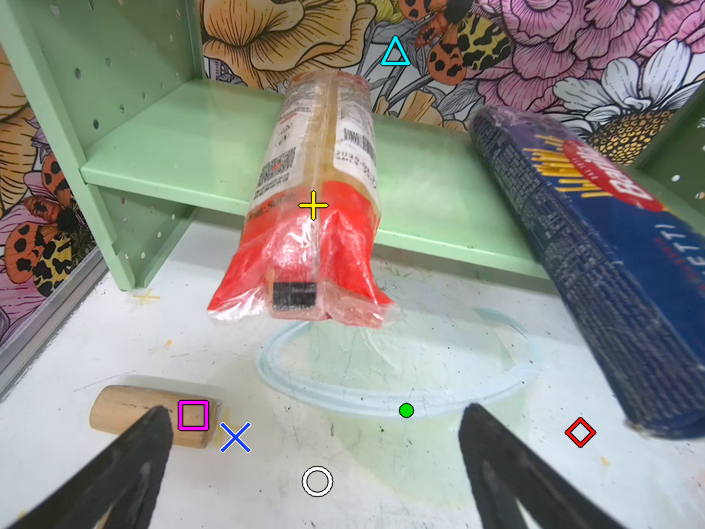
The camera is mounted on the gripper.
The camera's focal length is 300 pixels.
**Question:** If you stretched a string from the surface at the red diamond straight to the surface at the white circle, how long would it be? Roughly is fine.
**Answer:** ~0.22 metres

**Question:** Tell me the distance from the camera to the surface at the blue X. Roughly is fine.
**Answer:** ~0.20 metres

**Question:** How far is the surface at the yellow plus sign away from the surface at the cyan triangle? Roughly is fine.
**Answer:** ~0.35 metres

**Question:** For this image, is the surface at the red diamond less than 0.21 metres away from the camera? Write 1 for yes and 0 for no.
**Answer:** 0

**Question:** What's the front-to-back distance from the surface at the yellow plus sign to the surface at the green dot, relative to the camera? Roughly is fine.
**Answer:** ~0.13 metres

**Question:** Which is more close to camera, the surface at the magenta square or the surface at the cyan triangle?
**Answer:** the surface at the magenta square

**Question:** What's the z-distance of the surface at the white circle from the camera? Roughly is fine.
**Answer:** ~0.20 metres

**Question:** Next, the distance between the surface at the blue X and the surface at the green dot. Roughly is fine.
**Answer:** ~0.13 metres

